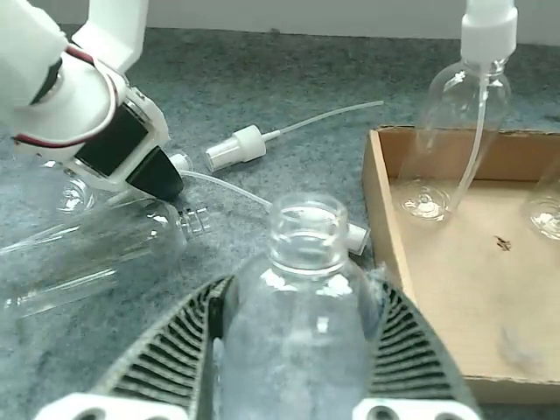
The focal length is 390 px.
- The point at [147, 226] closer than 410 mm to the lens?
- Yes.
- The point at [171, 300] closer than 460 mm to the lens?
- Yes.
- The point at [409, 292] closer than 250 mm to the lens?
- Yes.
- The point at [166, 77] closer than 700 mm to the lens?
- Yes.
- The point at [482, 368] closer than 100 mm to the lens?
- No.
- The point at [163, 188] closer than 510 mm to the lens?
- Yes.
